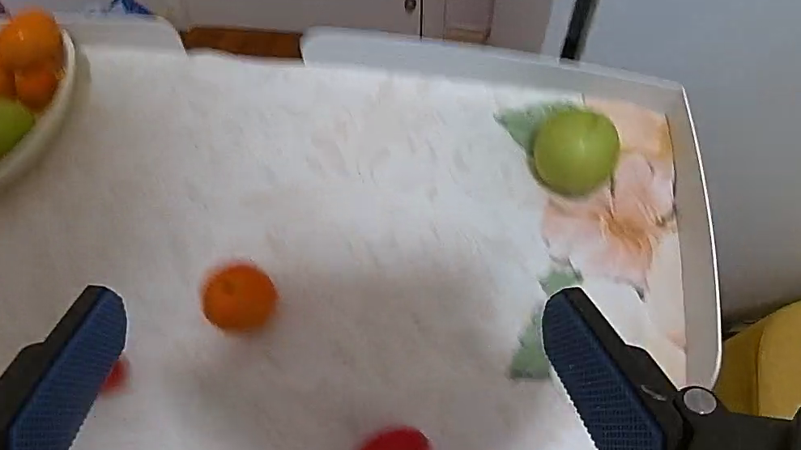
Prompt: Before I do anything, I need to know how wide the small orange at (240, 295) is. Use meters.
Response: 0.038 meters or so.

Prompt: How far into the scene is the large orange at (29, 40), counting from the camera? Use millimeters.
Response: Depth: 337 millimeters.

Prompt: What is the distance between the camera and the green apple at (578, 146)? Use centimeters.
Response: About 24.7 centimeters.

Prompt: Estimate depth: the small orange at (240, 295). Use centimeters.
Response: The depth is 23.3 centimeters.

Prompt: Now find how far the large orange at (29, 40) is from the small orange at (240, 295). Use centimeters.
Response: Just about 27.4 centimeters.

